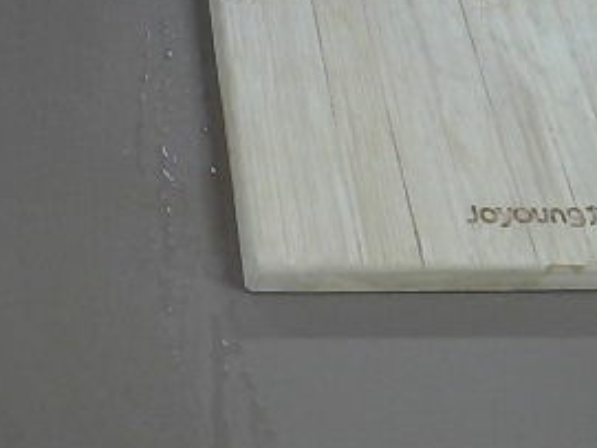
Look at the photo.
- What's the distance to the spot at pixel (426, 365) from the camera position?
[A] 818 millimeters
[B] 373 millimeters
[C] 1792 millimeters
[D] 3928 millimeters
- B
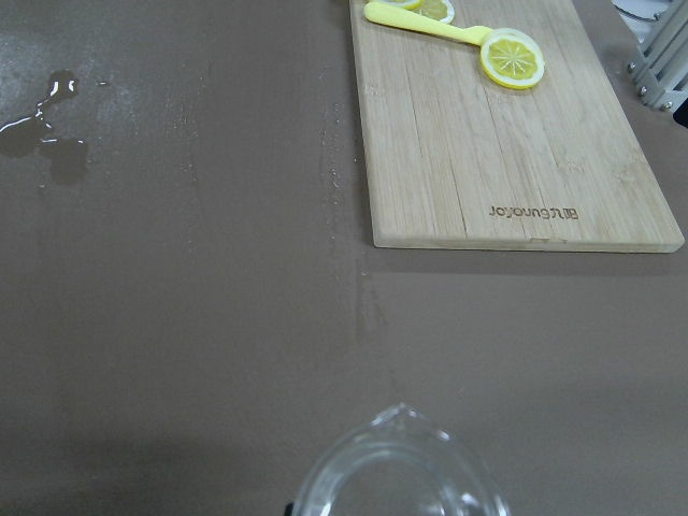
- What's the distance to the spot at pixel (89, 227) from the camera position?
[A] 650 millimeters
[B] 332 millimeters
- B
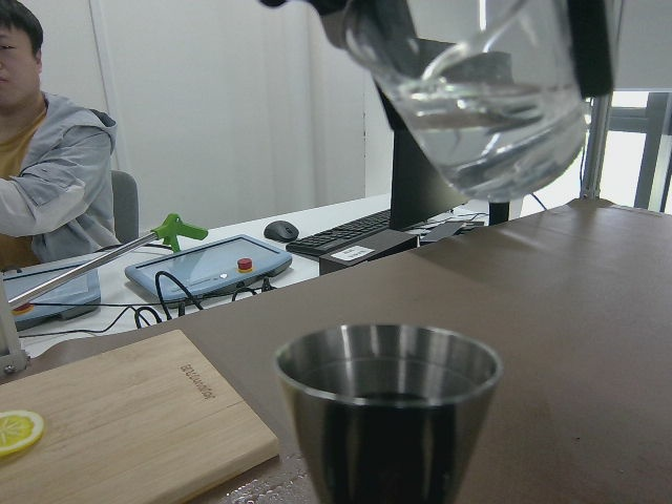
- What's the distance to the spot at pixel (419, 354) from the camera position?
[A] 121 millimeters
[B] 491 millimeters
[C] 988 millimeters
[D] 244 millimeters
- A
